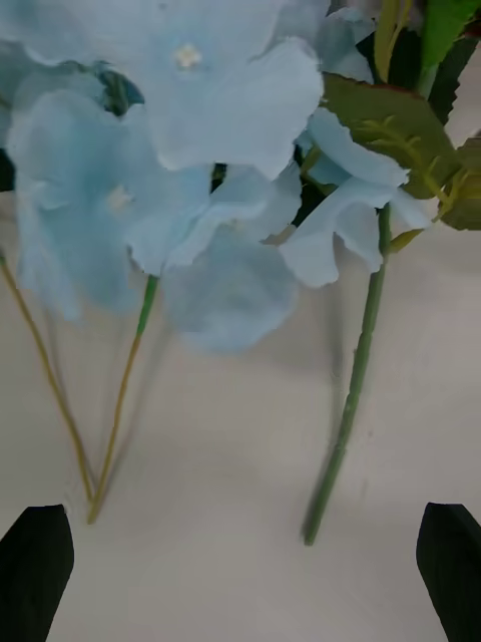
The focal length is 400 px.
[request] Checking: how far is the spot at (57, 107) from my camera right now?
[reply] Maybe 3.2 in.
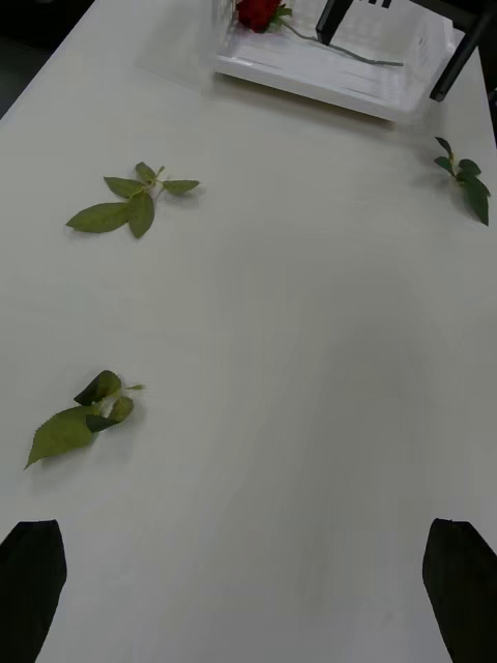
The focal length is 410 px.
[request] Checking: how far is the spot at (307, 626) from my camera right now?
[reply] Maybe 12.8 in.
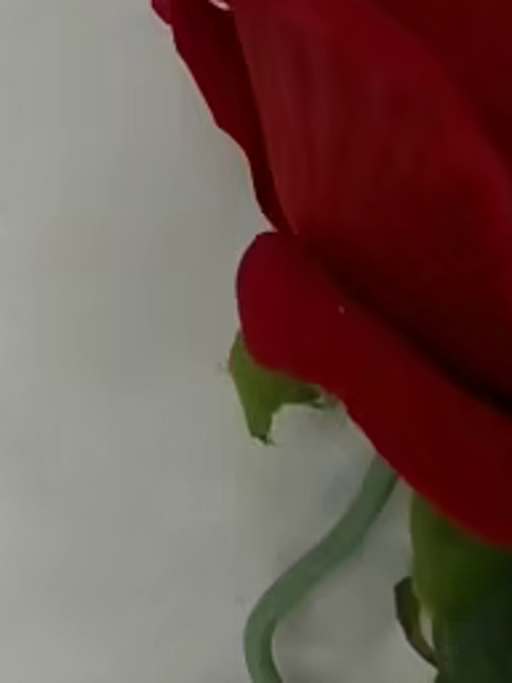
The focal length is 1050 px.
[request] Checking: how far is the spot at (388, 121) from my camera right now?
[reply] Maybe 3.3 in.
